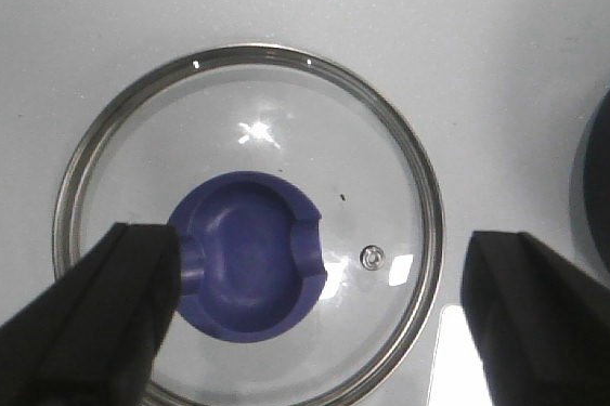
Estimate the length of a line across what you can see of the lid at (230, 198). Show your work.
Actual size ≈ 17.7 cm
Opposite edges: (148, 75), (363, 396)
Size in pixels = √((363 - 148)² + (396 - 75)²) = 386 px
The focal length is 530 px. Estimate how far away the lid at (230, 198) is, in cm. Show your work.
Depth = focal length · actual size / size in pixels = 530 · 17.7 / 386 = 24.3 cm
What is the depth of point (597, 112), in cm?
26.3
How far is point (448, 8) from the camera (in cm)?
26.0
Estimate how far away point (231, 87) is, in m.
0.253
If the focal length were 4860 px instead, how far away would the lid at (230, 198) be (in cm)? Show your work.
Depth = focal length · actual size / size in pixels = 4860 · 17.7 / 386 = 222.9 cm
